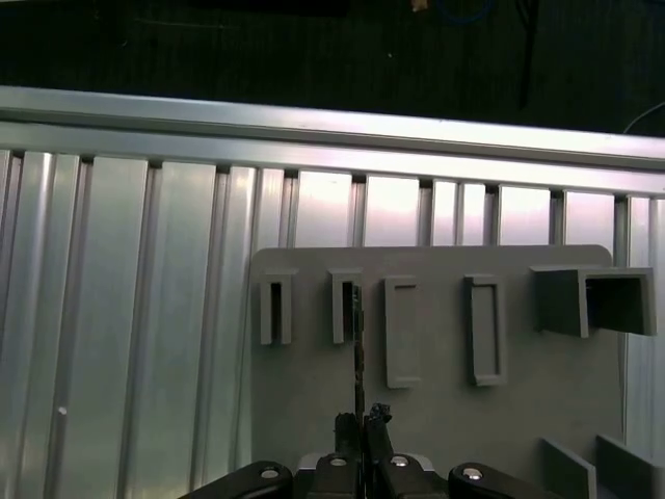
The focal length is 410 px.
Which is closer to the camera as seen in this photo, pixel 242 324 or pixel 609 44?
pixel 242 324

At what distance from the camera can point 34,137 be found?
0.23 meters

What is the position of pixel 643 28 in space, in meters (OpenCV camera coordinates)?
(0.857, -0.621, 1.119)

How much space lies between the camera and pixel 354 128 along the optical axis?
9.42 inches

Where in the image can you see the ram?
(357, 343)

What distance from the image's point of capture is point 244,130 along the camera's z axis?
23.8 cm

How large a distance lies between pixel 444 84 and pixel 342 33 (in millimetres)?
296

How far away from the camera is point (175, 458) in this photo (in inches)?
8.94

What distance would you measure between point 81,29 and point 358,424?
1.28m

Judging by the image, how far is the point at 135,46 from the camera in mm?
1046

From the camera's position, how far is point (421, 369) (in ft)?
0.75

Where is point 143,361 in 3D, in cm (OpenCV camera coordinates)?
(-10.5, 5.9, 22.9)

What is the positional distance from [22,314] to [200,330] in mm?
99

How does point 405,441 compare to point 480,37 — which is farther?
point 480,37

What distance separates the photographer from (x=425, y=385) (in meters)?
0.23

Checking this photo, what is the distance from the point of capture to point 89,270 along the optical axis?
23.0 cm

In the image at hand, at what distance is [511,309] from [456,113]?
3.097 feet
